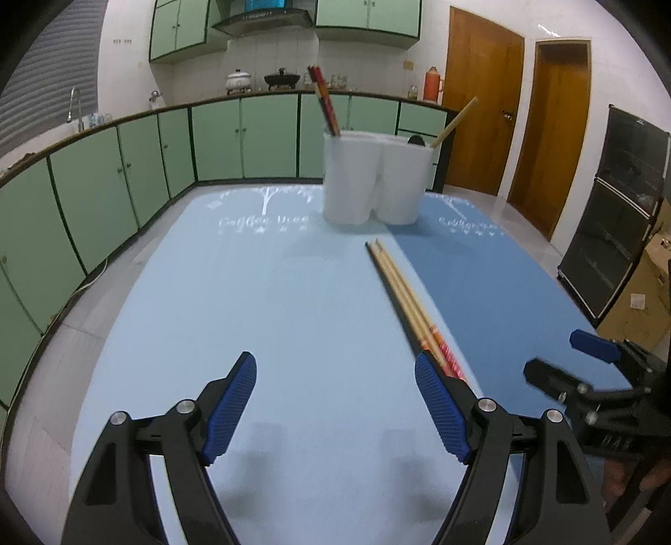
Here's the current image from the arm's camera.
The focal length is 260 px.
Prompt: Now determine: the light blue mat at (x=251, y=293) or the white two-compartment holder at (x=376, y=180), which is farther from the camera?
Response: the white two-compartment holder

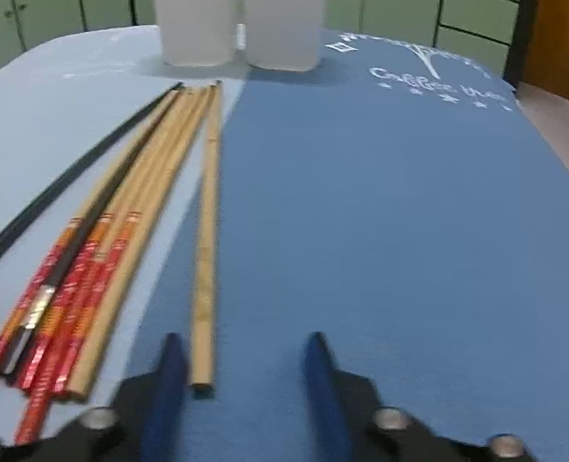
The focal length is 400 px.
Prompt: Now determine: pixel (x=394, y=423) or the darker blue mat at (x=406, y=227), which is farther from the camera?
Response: the darker blue mat at (x=406, y=227)

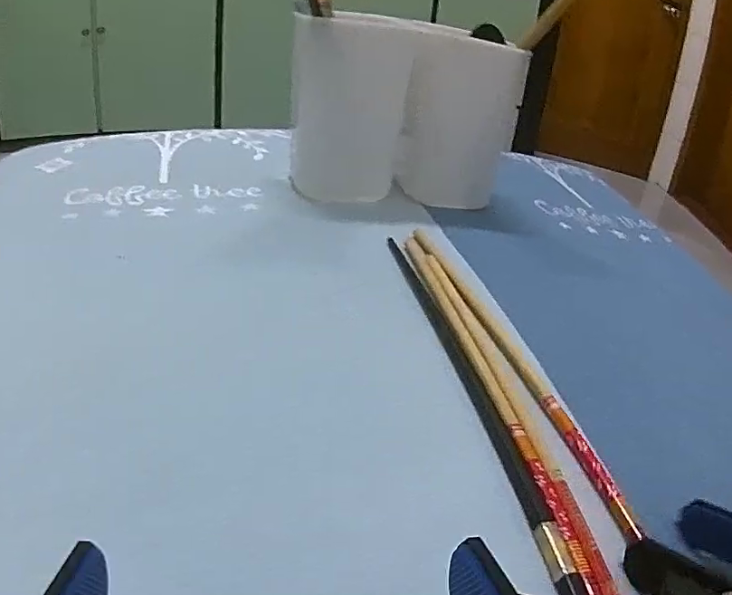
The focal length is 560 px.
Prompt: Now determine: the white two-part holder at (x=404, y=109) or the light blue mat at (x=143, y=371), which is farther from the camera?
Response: the white two-part holder

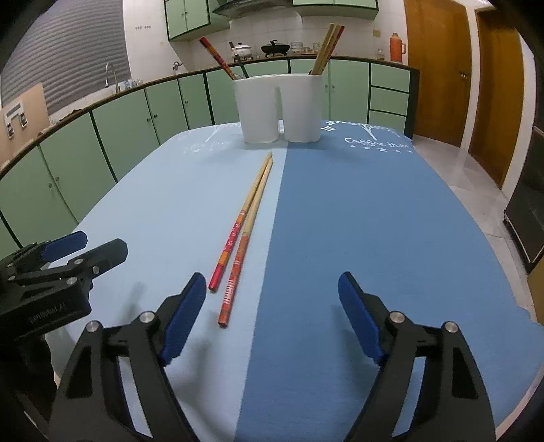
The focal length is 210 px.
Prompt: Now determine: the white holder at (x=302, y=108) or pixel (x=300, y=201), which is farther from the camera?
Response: the white holder at (x=302, y=108)

